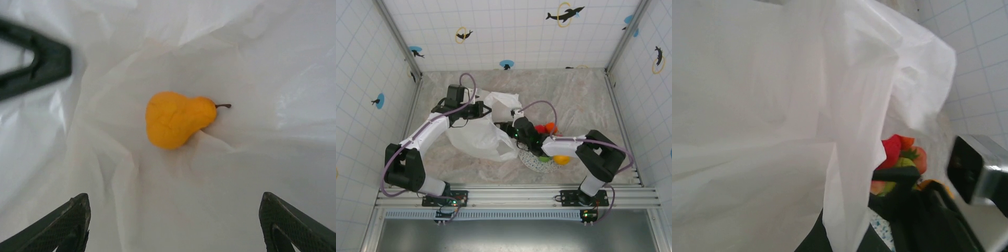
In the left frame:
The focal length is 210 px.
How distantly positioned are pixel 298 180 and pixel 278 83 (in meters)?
0.11

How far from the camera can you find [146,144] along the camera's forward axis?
309mm

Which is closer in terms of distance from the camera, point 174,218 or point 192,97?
point 174,218

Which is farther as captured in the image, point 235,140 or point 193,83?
point 193,83

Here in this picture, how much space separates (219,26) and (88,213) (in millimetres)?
314

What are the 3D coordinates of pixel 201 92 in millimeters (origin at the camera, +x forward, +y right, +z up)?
(298, 47, 46)

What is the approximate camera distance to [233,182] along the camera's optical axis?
0.683 ft

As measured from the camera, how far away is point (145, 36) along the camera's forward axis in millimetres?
355

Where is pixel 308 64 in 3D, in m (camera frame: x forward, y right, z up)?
(0.226, 0.151, 0.066)

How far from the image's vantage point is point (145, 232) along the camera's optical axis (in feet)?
0.78

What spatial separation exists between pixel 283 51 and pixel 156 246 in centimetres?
26.6

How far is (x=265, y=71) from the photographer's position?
0.25 metres

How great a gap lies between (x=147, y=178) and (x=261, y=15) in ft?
0.93

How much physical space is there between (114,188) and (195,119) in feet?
0.50

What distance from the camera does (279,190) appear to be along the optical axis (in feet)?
0.59

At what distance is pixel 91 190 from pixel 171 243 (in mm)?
158

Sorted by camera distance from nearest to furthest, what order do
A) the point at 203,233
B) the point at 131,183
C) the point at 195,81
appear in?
the point at 203,233 < the point at 131,183 < the point at 195,81

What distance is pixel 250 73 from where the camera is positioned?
26.6 cm

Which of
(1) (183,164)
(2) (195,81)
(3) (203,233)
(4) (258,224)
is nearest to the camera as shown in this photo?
(4) (258,224)

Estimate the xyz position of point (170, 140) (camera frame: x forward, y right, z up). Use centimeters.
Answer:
(23.8, 0.2, -1.6)

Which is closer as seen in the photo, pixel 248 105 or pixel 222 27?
pixel 248 105

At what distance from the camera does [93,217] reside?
29.3 cm

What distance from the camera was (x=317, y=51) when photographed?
228mm
